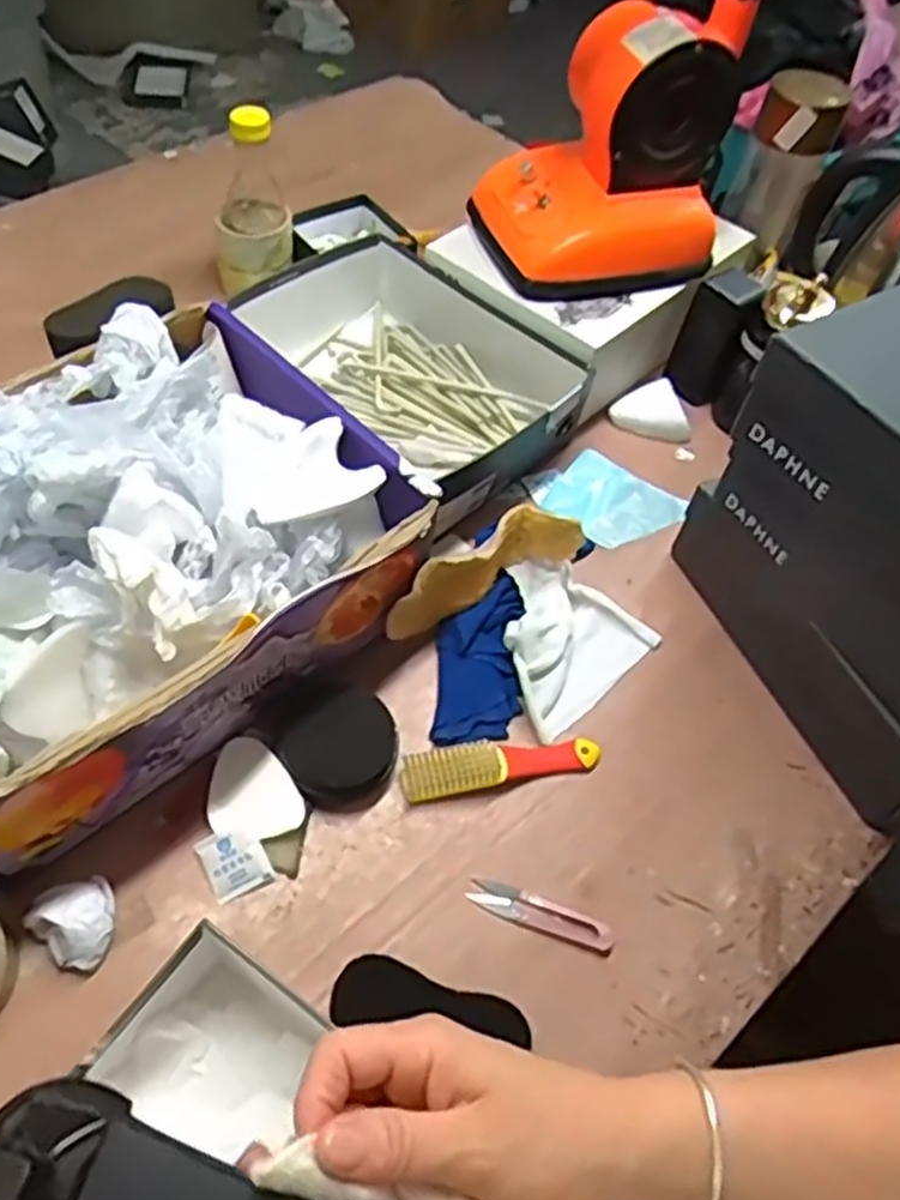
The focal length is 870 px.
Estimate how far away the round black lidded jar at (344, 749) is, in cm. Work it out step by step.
Edges: (294, 783), (393, 717)
Actual size ≈ 9.2 cm
Apparent size = sqrt((393 - 294)^2 + (783 - 717)^2) = 119 px
Distance from the camera = focal length * actual size / apparent size = 870 * 9.2 / 119 = 67.3 cm
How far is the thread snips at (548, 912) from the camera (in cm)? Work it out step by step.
Edges: (469, 890), (614, 944)
Actual size ≈ 11.2 cm
Apparent size = sqrt((614 - 469)^2 + (944 - 890)^2) = 155 px
Distance from the camera = focal length * actual size / apparent size = 870 * 11.2 / 155 = 62.9 cm
